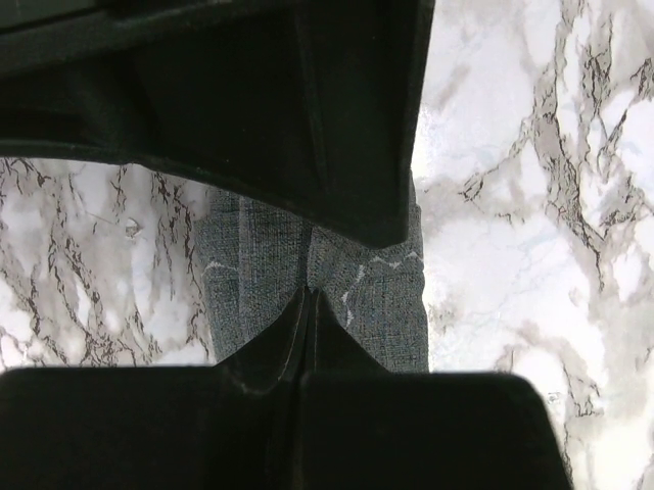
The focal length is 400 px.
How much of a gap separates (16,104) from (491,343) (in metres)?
0.189

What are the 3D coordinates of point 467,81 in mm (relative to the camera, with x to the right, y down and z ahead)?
(62, -76, 179)

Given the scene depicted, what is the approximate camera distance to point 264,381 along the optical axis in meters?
0.068

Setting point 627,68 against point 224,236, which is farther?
point 627,68

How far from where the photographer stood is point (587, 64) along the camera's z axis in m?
0.183

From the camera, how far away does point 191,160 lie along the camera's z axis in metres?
0.085

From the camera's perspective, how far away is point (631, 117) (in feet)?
0.610

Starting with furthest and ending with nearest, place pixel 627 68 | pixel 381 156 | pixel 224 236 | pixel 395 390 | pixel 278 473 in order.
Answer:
pixel 627 68 → pixel 224 236 → pixel 381 156 → pixel 278 473 → pixel 395 390

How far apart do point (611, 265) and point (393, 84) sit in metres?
0.165

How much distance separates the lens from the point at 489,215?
0.184 m

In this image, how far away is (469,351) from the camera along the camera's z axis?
7.34 inches

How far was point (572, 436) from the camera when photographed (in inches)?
7.61

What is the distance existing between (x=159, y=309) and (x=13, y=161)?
0.087m

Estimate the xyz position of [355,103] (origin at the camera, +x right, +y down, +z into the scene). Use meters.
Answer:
(0.006, -0.033, 0.090)

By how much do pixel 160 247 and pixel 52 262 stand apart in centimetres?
4.6

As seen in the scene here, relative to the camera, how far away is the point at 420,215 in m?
0.179

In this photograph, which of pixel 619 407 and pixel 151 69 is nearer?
pixel 151 69
